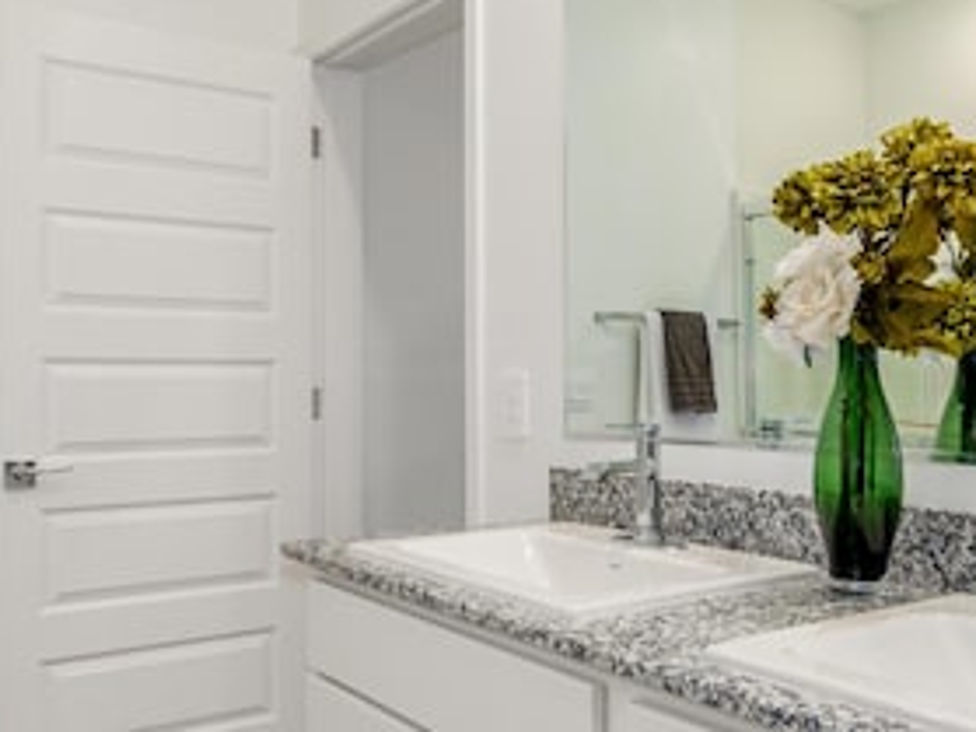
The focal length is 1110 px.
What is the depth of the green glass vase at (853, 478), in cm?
133.1
